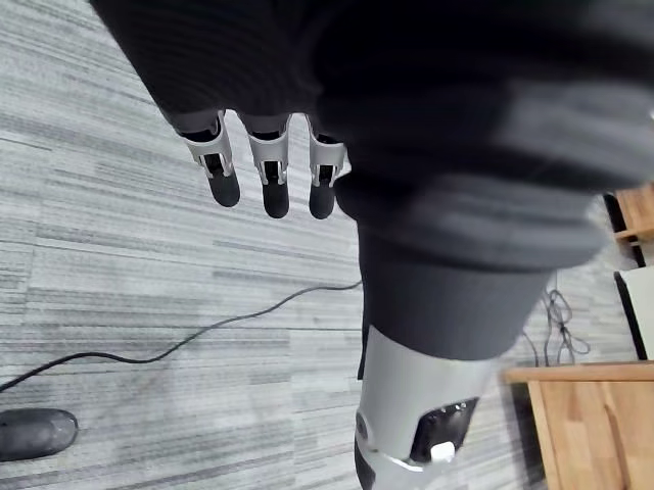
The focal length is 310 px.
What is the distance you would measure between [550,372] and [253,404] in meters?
0.997

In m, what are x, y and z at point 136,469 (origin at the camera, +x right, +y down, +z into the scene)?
(-0.335, 0.361, 0.516)

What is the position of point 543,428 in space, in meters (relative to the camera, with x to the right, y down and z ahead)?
(0.711, 0.595, 1.054)

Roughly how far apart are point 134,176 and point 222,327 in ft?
1.171

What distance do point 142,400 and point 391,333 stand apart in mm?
636

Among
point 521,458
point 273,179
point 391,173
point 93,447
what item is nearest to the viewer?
point 391,173

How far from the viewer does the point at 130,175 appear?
0.624 m

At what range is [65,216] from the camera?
1.808ft

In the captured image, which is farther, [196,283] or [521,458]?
[521,458]

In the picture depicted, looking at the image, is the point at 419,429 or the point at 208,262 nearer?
the point at 419,429

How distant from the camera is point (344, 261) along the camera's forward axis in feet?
2.860

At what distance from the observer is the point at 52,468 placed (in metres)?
0.460

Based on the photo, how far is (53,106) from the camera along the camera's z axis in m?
0.583

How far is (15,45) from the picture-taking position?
22.52 inches

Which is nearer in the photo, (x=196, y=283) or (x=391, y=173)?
(x=391, y=173)

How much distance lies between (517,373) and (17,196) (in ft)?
4.850

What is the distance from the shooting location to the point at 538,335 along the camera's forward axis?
55.36 inches

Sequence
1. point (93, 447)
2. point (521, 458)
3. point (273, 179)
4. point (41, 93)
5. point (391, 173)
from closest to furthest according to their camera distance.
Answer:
point (391, 173) → point (273, 179) → point (93, 447) → point (41, 93) → point (521, 458)

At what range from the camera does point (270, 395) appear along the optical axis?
0.660m

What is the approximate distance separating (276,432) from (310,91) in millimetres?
720

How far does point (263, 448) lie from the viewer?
2.054 feet

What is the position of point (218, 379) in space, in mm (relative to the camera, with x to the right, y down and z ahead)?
(-234, 249, 615)
